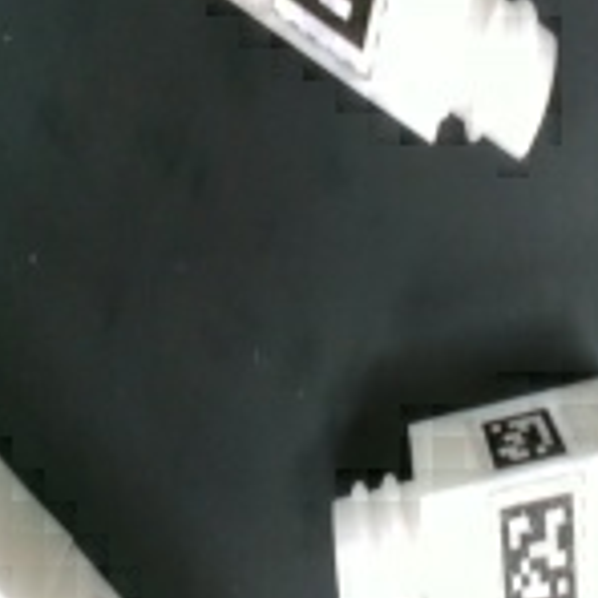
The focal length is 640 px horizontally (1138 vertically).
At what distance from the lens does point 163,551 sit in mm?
212

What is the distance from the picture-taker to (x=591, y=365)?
0.631ft

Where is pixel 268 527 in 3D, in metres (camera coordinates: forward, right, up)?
(0.208, -0.010, -0.042)

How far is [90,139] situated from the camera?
192 mm

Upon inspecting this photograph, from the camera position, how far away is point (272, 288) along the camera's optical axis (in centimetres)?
19.6

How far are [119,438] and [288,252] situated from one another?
6.4 cm

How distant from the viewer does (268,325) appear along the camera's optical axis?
0.197m

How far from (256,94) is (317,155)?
0.066ft

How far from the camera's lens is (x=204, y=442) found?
20.5 centimetres

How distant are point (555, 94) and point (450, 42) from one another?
48mm

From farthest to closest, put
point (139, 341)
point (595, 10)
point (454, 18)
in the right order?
1. point (139, 341)
2. point (595, 10)
3. point (454, 18)

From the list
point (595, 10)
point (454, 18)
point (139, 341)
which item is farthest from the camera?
point (139, 341)

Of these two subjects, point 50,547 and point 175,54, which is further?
point 50,547

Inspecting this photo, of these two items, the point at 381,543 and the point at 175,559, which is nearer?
the point at 381,543

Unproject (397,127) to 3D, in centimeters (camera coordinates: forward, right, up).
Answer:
(18.6, 2.9, 2.8)

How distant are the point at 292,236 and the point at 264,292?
0.044ft

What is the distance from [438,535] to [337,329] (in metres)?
0.047

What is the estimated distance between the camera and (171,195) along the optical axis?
0.193 metres

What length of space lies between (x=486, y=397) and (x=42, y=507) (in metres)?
0.144

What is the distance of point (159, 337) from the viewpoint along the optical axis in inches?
7.89

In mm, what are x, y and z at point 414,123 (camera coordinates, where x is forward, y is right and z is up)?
(155, 28, 24)

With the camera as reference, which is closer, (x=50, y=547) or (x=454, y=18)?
(x=454, y=18)

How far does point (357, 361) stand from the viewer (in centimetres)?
19.7
